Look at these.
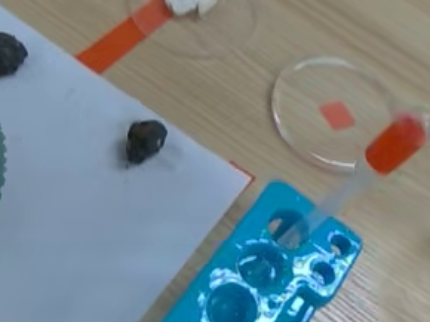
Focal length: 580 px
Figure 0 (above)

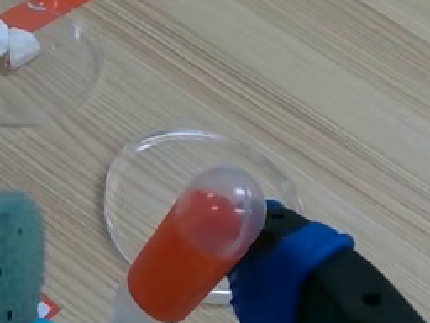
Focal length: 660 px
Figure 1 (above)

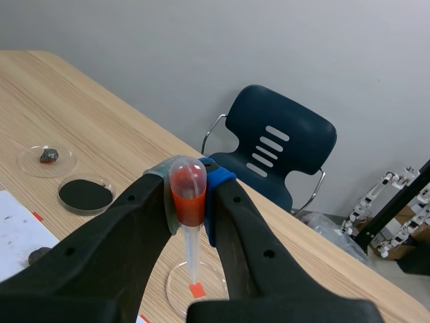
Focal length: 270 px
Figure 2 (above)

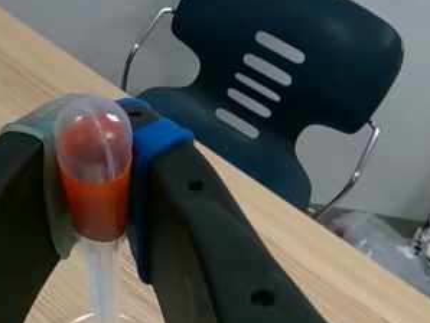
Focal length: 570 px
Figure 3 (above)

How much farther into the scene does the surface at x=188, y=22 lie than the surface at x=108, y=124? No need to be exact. Approximately 105 cm
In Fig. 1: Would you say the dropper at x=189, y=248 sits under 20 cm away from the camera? Yep
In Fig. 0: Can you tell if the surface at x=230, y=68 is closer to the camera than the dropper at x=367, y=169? Nope
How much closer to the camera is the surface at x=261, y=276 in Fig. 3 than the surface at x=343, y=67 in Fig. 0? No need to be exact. 33 cm
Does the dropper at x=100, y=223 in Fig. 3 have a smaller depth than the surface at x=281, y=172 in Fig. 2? Yep
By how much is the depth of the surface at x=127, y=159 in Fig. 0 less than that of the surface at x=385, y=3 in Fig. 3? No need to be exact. 104 cm
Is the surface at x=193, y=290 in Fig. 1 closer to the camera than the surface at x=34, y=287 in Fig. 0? Yep
